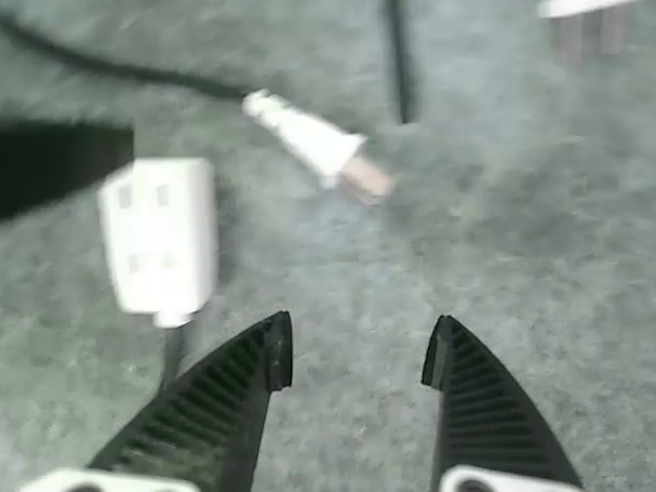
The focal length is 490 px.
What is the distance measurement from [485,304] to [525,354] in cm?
2.6

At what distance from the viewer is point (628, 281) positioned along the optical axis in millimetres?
179

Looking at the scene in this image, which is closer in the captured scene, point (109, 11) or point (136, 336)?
point (109, 11)

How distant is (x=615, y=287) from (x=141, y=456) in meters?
0.168

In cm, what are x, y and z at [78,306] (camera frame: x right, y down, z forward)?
(-9.4, 2.3, 18.4)

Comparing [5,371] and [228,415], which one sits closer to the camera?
[228,415]

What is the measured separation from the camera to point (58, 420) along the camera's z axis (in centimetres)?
19.7

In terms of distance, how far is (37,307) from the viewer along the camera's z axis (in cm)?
18.4

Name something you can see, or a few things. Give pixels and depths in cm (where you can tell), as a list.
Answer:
- tapered plug (308, 143): 15.8 cm
- pronged plug (584, 4)
- slotted socket (160, 235): 16.1 cm

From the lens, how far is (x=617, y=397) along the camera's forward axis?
0.191 meters

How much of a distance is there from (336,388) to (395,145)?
3.75 inches

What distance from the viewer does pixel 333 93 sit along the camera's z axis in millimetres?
162

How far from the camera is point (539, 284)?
0.590 ft

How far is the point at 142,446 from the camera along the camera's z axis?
8.4cm

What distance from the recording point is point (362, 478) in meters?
0.203

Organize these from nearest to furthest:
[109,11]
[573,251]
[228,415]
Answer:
[228,415] < [109,11] < [573,251]

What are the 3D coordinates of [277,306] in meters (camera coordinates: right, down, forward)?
(-0.019, 0.023, 0.183)
